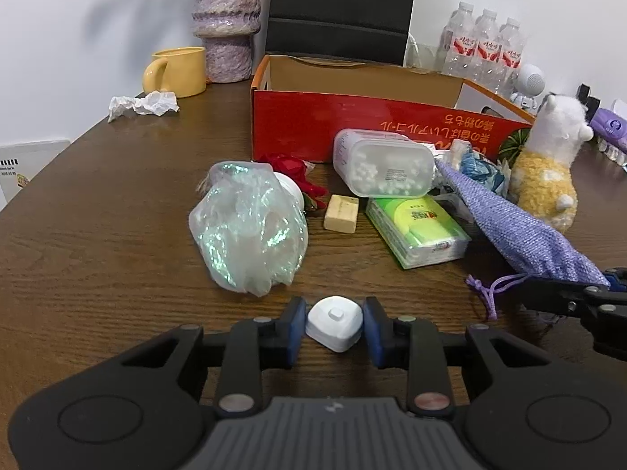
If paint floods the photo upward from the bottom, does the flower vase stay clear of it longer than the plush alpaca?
yes

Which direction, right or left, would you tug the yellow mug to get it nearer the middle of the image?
right

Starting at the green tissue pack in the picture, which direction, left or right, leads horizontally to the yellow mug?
left

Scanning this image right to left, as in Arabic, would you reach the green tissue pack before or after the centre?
before

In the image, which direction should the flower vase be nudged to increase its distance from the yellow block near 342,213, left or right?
left

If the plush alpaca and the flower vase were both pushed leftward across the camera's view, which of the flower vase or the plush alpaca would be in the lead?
the flower vase

